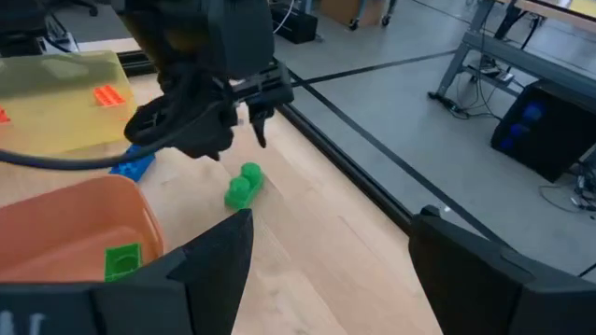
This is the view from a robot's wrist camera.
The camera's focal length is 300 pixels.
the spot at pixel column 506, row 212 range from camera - 169.2 centimeters
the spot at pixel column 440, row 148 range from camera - 205.0 centimeters
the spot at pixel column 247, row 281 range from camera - 33.7 centimeters
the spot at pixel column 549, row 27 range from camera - 269.3 centimeters
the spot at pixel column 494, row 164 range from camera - 200.4 centimeters
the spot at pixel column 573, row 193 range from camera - 189.6 centimeters
